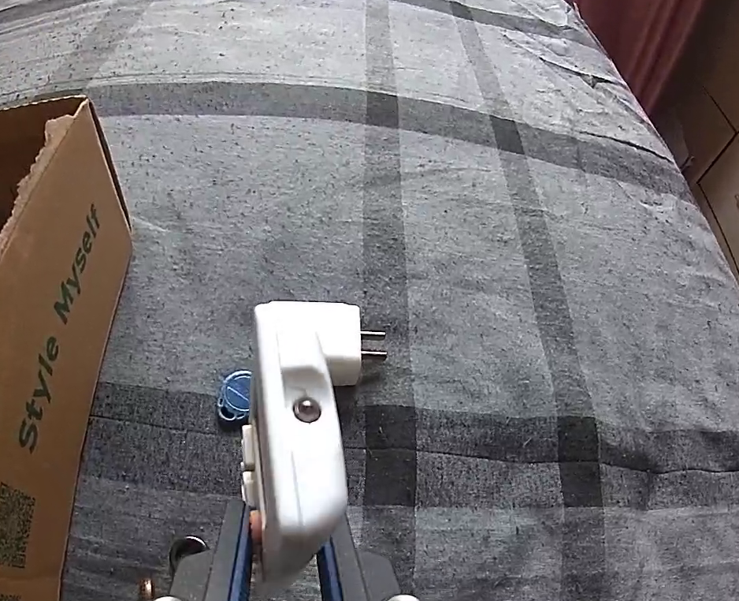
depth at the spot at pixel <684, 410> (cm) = 29.2
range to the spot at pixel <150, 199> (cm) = 31.2
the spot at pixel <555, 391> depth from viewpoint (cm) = 27.8
